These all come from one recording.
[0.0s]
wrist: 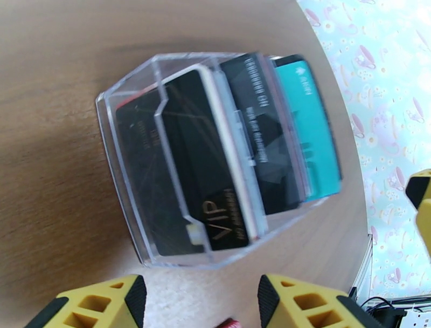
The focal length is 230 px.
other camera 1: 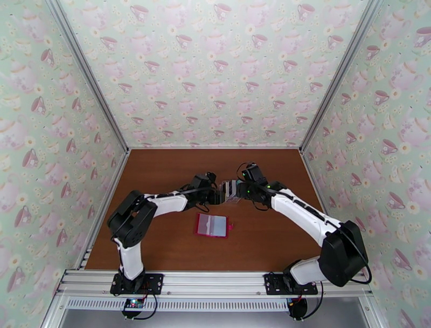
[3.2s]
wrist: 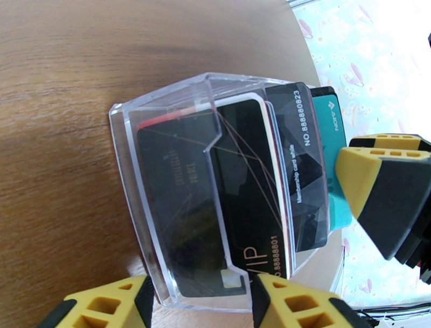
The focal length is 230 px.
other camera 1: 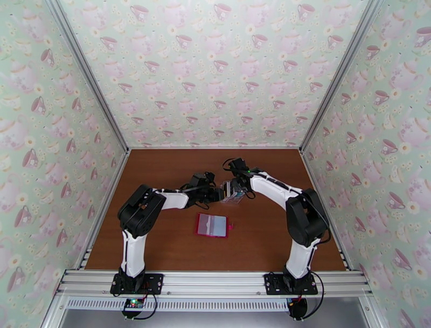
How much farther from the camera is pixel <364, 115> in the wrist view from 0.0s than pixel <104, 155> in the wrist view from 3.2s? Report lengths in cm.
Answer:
35.5 centimetres.
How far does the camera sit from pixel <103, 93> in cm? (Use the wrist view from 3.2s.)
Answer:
9.3 centimetres.
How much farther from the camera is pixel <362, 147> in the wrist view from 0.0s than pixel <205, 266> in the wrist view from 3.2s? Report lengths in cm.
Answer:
39.0 centimetres.
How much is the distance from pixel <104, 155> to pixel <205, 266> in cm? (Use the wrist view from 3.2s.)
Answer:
6.4 centimetres.
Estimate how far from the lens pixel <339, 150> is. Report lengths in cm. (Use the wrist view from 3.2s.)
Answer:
11.5 centimetres.
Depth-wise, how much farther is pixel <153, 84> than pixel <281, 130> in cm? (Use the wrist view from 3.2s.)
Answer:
2.6 centimetres.
